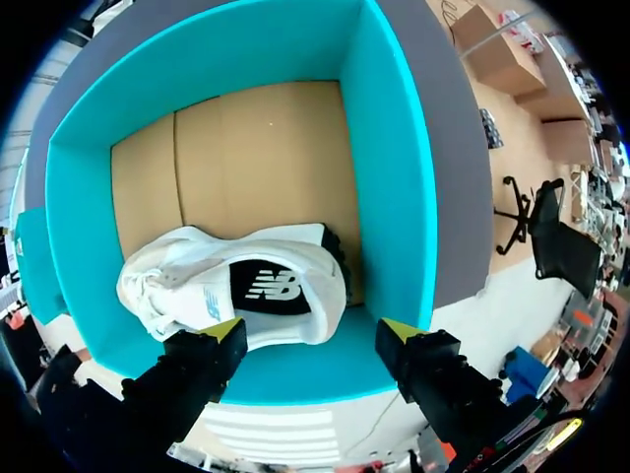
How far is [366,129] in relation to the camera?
156 millimetres

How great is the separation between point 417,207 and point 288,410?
43.6cm

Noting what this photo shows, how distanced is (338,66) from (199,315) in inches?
10.72

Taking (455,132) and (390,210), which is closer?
(390,210)

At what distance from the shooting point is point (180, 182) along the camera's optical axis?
0.211 meters

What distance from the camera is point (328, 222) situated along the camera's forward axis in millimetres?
228

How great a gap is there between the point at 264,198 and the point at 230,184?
0.043m

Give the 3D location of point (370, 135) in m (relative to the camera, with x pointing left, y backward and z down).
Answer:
(-0.047, -0.150, -0.086)

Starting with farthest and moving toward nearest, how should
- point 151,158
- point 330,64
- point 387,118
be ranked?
point 151,158, point 330,64, point 387,118

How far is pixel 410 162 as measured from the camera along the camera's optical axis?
10.0 centimetres

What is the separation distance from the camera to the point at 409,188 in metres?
0.108

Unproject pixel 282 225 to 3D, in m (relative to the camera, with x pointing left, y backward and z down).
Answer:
(0.034, -0.227, -0.018)

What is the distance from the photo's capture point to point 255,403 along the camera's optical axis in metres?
0.117

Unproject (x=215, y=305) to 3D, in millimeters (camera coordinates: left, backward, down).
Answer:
(73, -138, 48)

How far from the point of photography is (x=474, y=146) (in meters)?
0.217

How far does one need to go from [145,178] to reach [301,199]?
219 mm

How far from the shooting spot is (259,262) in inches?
8.18

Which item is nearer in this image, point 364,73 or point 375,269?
point 364,73

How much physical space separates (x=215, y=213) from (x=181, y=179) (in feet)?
0.212

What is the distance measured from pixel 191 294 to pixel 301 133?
0.191m

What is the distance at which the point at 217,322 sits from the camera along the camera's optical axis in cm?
13.9

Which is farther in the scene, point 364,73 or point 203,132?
point 203,132

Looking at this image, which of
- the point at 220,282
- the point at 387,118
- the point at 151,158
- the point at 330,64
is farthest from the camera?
the point at 151,158
